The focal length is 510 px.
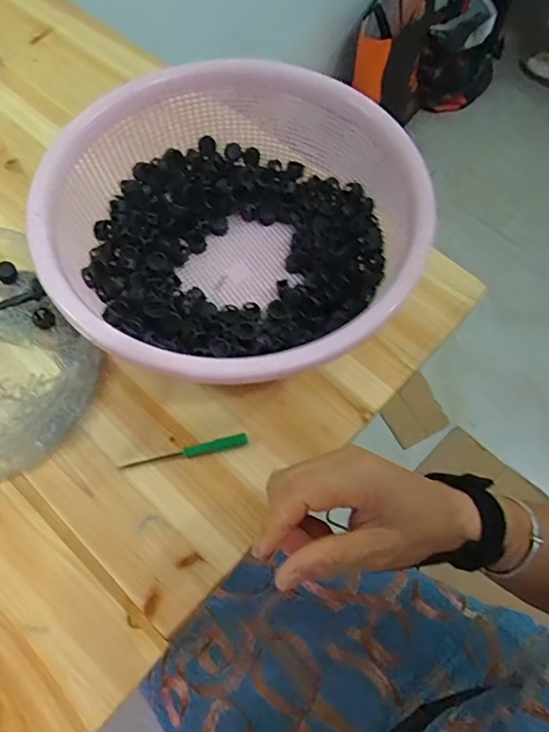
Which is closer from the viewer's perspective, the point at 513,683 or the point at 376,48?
the point at 513,683

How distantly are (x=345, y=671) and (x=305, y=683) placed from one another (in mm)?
48

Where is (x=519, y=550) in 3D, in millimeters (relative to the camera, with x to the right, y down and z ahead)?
(162, 122, 335)

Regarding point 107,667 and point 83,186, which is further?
point 83,186

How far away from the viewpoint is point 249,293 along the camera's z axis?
438 millimetres

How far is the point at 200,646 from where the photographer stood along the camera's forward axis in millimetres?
597

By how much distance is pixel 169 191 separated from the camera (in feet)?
1.502

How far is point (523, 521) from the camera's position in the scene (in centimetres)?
33.8

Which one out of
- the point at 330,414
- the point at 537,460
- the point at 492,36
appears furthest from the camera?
the point at 492,36

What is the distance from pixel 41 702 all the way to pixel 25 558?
9.0cm

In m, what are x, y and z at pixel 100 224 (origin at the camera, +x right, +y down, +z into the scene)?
(-0.146, -0.119, 0.426)

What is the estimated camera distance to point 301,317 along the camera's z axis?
40.9cm

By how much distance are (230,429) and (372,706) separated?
0.330 metres

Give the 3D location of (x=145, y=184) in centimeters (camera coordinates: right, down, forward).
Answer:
(-11.5, -16.1, 45.3)

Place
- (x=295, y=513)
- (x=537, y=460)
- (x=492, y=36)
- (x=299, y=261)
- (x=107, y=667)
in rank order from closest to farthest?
(x=295, y=513) → (x=107, y=667) → (x=299, y=261) → (x=537, y=460) → (x=492, y=36)

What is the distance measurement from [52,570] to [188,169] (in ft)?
1.162

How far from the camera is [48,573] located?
1.149ft

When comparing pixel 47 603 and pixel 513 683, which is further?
pixel 513 683

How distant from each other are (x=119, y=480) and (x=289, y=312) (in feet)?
0.609

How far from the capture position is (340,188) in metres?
0.452

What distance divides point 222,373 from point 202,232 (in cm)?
20.2

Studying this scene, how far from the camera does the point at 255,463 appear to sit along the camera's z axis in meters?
0.380

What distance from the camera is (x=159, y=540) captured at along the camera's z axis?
35.9 centimetres
